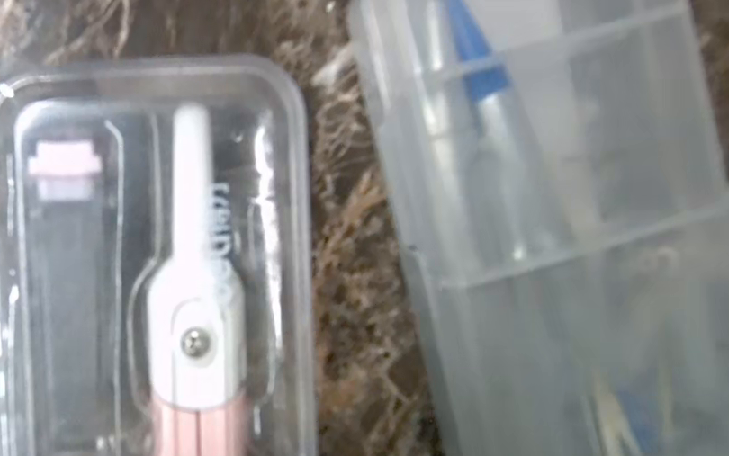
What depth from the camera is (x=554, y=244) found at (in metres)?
0.099

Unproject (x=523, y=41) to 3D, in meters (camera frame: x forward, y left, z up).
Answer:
(0.098, -0.020, 0.024)

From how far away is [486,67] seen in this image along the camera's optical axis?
9.6 cm

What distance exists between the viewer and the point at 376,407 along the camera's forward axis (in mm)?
103

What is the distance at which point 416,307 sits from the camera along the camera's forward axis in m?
0.104

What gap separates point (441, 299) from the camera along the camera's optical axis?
3.75 inches

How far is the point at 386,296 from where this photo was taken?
10.4cm

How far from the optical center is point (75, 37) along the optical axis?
8.8 centimetres

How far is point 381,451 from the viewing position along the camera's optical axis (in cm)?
10.3

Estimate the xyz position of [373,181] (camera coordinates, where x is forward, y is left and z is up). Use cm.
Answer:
(10.4, 0.0, 0.7)

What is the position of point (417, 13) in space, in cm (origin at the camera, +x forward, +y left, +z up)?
(9.4, -0.6, 2.8)

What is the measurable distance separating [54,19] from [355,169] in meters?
0.053

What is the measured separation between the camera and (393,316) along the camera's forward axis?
105 mm
